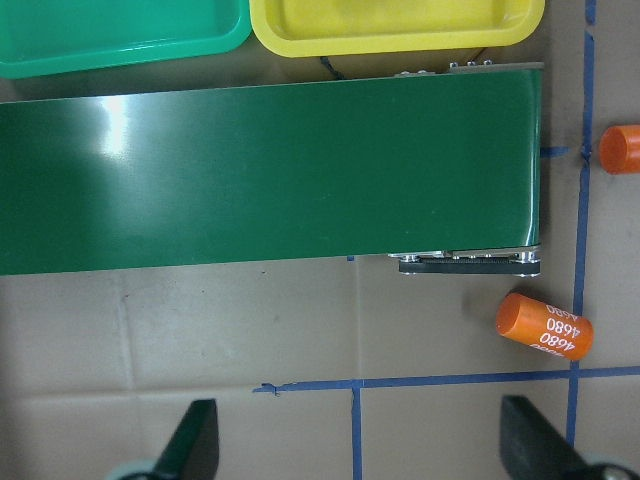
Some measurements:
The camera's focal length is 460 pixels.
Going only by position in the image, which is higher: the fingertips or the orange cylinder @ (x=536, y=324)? the orange cylinder @ (x=536, y=324)
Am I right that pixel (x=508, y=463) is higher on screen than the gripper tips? nope
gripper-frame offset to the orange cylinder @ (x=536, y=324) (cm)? right 19.9, down 5.3, forward 29.2
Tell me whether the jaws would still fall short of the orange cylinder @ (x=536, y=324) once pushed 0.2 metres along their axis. yep
